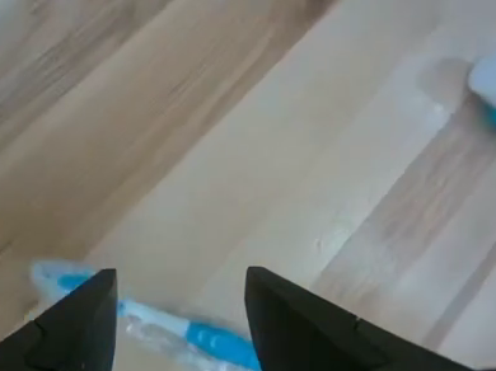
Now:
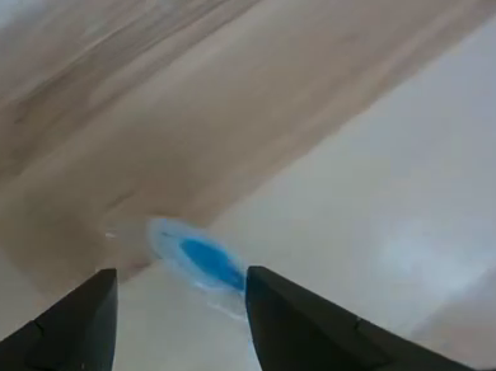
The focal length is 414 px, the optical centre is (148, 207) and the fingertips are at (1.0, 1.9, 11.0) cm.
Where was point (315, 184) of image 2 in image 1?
[172, 209]
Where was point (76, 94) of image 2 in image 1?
out of view
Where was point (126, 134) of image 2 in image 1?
out of view
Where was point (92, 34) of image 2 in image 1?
out of view
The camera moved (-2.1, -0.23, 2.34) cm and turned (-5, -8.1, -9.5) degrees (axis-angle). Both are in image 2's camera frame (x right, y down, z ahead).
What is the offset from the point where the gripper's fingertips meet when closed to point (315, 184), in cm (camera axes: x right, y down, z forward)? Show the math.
In image 1: (172, 209)
Lens distortion: small
With the camera's turn undone = (172, 209) rotated by (5, 8.1, 9.5) degrees = (234, 182)
Parallax in x = 234 - 315 = -81 px
Pixels from centre = 234 - 148 = 86 px
Depth = (focal length × move right - pixels from centre × move ahead) / parallax = (414 × (-2.1) - 86 × 2.34) / (-81) = (-869.4 - 201.24) / (-81) = -1070.64 / (-81) = 13.2 cm
Right of the camera = (x - centre x) × depth / focal length = (315 - 148) × 13.2 / 414 = 5.3 cm
Down from the camera = (y - centre y) × depth / focal length = (184 - 207) × 13.2 / 414 = -0.7 cm
Offset = (right, down, depth) - fingertips = (5.3, -0.7, 13.2) - (1.0, 1.9, 11.0) = (4.3, -2.6, 2.2) cm
Between the fingers? no
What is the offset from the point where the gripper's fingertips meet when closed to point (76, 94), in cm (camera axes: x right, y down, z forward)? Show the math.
In image 1: out of view, so can't triangulate
Depth ≈ 10.3 cm
Right of the camera = (x - centre x) × depth / focal length = (76 - 148) × 10.3 / 414 = -1.8 cm
Down from the camera = (y - centre y) × depth / focal length = (94 - 207) × 10.3 / 414 = -2.8 cm
Offset = (right, down, depth) - fingertips = (-1.8, -2.8, 10.3) - (1.0, 1.9, 11.0) = (-2.8, -4.7, -0.7) cm
Between the fingers? no
